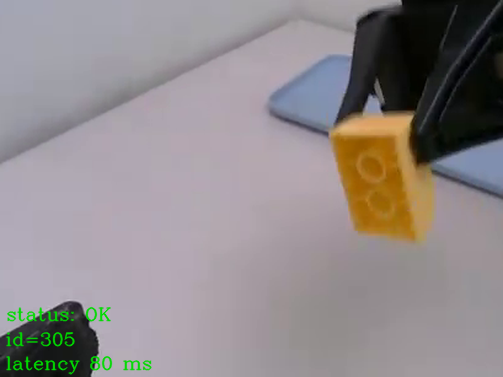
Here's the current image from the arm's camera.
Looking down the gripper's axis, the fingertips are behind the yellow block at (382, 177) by 8.7 centimeters.
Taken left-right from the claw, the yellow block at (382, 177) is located 2.3 centimeters to the right.
